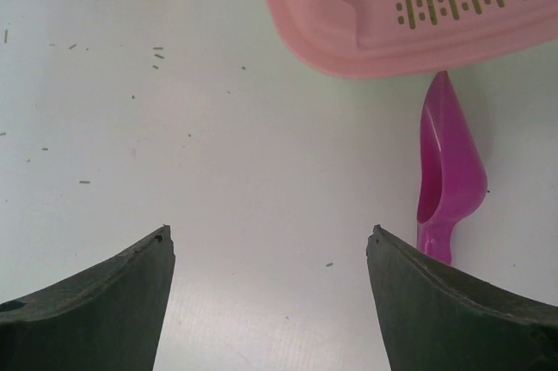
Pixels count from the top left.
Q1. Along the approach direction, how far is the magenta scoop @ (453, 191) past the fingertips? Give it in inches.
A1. roughly 3.5 in

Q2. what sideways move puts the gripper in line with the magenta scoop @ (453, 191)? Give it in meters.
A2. 0.131 m right

